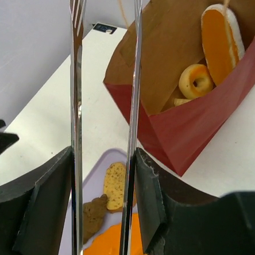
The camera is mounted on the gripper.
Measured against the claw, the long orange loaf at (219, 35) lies right.
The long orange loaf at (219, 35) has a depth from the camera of 45.7 centimetres.
